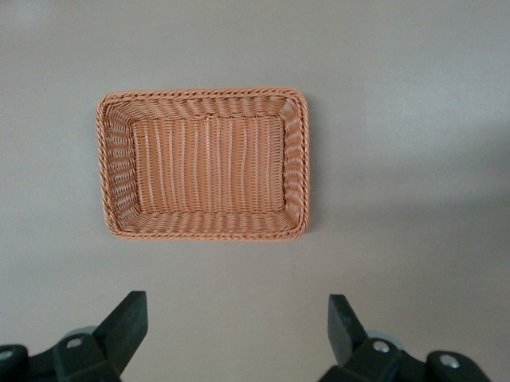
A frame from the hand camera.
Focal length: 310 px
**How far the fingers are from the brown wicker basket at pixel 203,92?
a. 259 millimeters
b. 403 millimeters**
b

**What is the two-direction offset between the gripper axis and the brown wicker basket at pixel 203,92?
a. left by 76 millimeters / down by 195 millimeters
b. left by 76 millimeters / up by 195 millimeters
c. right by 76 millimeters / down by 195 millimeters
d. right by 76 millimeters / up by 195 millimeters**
b

